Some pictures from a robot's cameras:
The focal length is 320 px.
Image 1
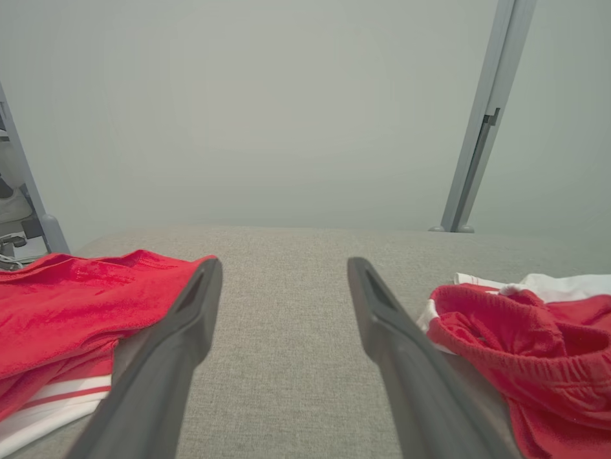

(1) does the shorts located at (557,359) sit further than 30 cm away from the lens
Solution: no
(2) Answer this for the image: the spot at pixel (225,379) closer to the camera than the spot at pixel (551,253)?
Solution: yes
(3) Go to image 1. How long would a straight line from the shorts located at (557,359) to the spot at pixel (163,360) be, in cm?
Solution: 20.1 cm
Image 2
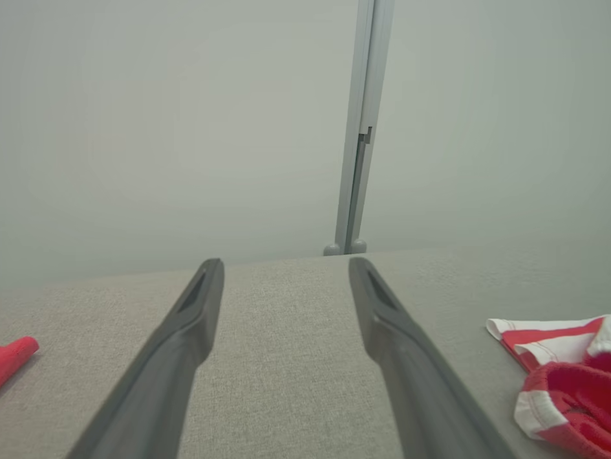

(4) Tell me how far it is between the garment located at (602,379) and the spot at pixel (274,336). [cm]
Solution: 22.7 cm
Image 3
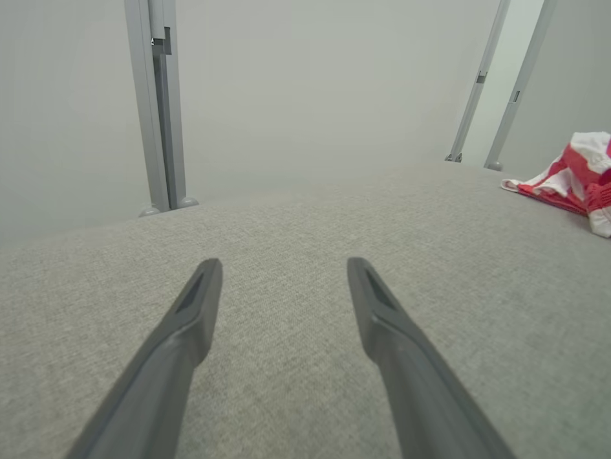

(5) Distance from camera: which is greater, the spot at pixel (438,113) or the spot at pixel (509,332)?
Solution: the spot at pixel (438,113)
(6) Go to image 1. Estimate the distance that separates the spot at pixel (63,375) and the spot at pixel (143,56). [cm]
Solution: 62.2 cm
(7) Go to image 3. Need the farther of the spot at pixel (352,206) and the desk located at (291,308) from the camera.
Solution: the spot at pixel (352,206)
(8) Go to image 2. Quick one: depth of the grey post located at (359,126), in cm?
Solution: 67.6 cm
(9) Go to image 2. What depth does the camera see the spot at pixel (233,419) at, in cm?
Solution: 20.0 cm
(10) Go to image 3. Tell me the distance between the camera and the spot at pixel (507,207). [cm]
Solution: 31.2 cm
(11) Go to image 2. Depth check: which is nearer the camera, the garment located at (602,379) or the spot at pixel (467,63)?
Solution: the garment located at (602,379)
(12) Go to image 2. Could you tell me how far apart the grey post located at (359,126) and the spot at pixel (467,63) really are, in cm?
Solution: 25.6 cm
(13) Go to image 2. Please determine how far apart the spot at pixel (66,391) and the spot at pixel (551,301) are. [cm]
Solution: 46.3 cm
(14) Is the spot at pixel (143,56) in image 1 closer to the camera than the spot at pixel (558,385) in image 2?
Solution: no
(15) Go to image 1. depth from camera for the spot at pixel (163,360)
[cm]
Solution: 6.4 cm
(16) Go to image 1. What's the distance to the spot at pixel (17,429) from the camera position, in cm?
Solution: 17.6 cm
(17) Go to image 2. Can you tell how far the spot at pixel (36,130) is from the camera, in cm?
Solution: 52.0 cm
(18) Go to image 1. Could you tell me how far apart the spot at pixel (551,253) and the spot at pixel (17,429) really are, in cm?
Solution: 55.0 cm
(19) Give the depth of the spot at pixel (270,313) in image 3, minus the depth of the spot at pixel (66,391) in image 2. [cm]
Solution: -6.8 cm
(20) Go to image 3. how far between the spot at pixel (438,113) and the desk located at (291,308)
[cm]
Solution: 101.3 cm
